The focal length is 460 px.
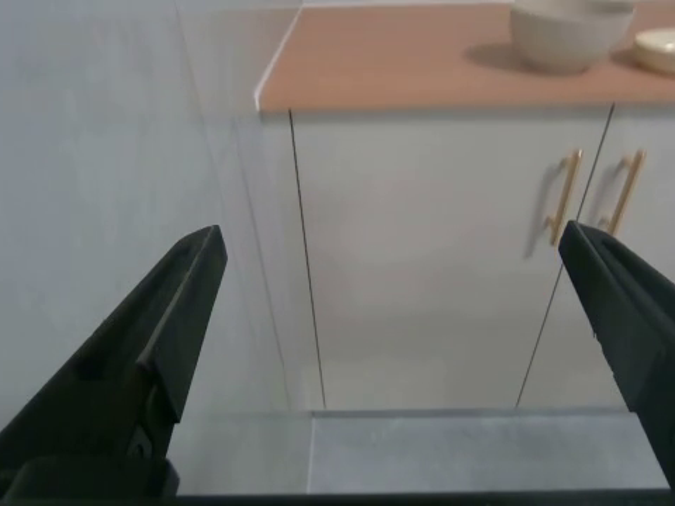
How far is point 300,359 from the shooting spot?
79.6cm

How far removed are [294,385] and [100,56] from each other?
61.3 centimetres

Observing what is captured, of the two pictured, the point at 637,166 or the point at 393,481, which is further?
the point at 393,481

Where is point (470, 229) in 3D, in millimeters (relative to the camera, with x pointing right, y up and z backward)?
(188, 33, -634)

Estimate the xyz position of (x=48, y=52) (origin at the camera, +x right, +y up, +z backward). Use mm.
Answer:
(-113, 79, -185)

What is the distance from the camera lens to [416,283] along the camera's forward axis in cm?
69.7

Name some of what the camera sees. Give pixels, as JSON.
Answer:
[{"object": "thin dark bar", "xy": [377, 498]}]

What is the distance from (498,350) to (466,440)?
277mm

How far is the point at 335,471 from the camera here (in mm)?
928

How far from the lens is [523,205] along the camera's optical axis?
24.11 inches

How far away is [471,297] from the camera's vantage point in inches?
28.19

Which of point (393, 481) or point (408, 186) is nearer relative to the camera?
point (408, 186)

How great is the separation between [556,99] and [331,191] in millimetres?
286

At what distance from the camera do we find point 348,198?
23.51 inches

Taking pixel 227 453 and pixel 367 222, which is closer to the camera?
pixel 227 453

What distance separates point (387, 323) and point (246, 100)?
428mm

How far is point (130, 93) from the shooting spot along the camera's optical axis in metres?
0.247

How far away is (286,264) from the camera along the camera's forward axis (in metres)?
0.666
